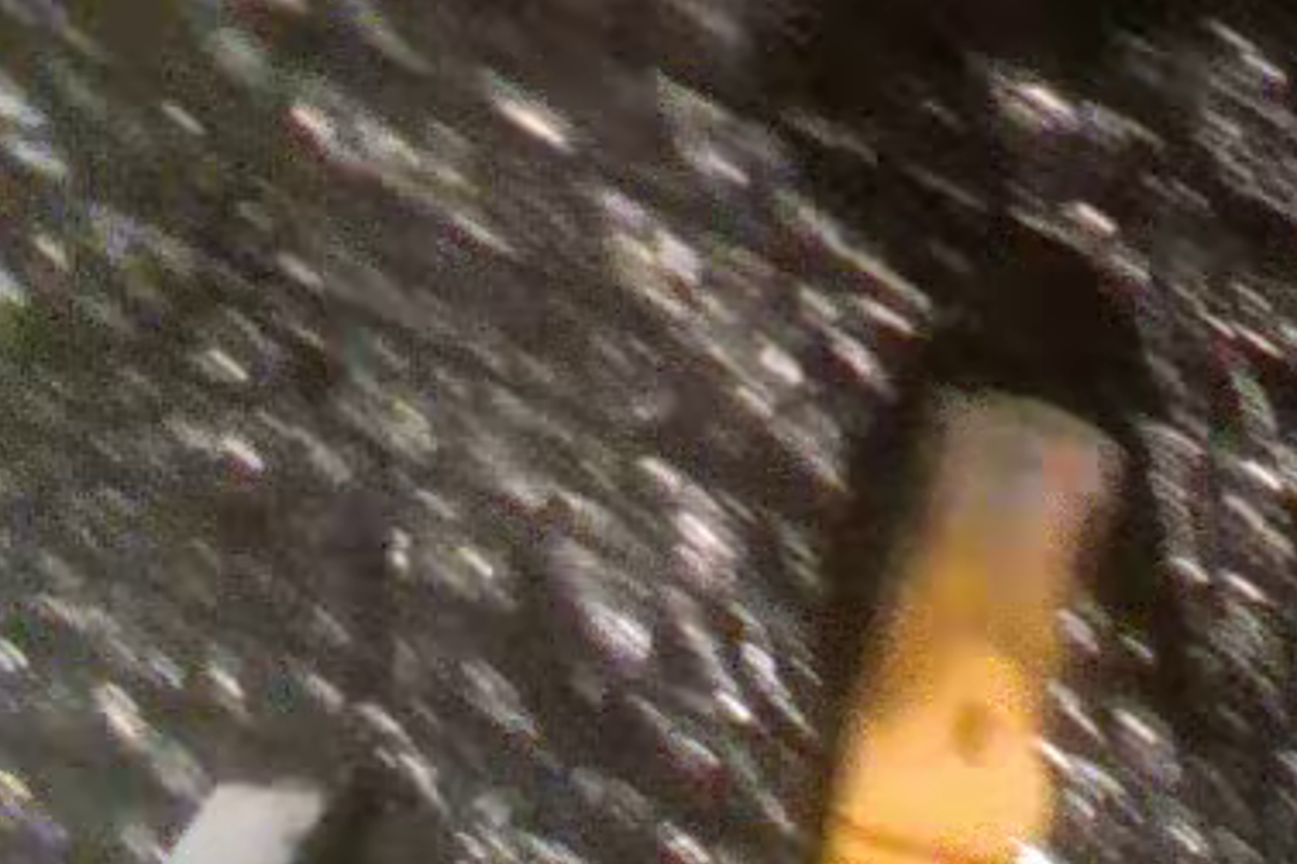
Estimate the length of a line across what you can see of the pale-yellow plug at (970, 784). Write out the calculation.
Actual size ≈ 1.4 cm
Edges: (844, 759), (1050, 801)
Size in pixels = √((1050 − 844)² + (801 − 759)²) = 210 px
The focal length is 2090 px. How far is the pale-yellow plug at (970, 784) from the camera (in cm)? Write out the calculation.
Depth = focal length × actual size / size in pixels = 2090 × 1.4 / 210 = 13.9 cm
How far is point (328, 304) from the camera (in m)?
0.140
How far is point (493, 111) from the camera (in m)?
0.134
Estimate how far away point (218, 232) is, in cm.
13.7
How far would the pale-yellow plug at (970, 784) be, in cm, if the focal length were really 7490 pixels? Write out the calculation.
Depth = focal length × actual size / size in pixels = 7490 × 1.4 / 210 = 49.9 cm
